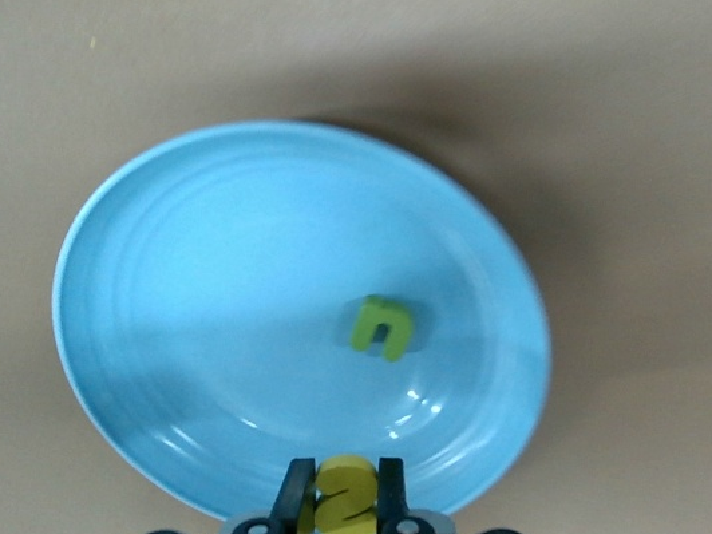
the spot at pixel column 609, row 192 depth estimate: 7 inches
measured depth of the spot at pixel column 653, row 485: 9 inches
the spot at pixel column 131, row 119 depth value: 8 inches
